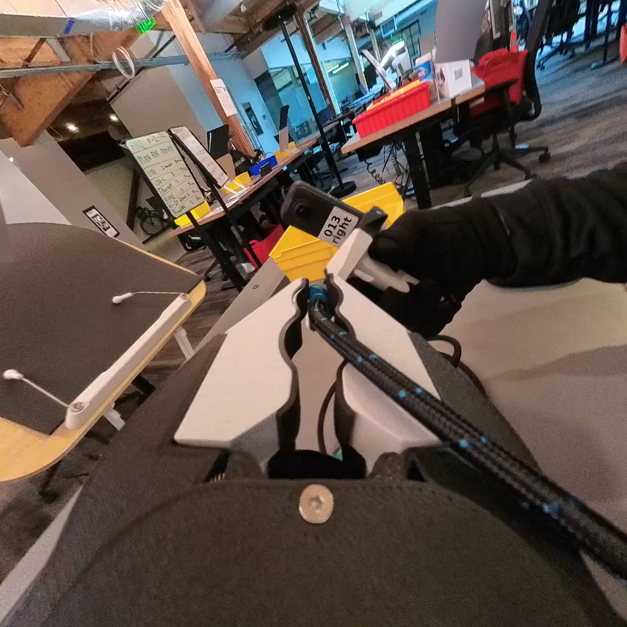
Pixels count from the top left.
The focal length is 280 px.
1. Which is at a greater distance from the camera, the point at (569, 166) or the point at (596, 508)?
The point at (569, 166)
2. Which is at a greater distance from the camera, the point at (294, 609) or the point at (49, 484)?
The point at (49, 484)
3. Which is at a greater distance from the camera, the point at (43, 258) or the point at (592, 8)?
The point at (592, 8)
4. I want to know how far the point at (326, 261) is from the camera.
Roughly 634 mm
